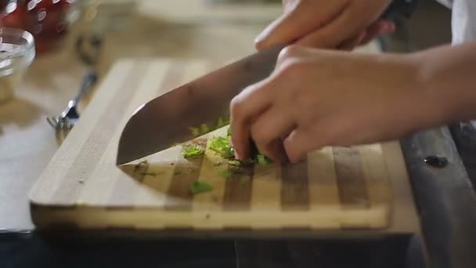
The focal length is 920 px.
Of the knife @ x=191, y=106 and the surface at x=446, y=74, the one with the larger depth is the knife @ x=191, y=106.
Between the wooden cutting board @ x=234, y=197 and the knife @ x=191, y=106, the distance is 9 cm.
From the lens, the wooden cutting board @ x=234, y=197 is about 64 cm away.
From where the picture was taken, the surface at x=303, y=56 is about 60 cm away.
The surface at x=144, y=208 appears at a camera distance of 63 cm.
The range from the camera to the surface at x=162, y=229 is 63 cm.
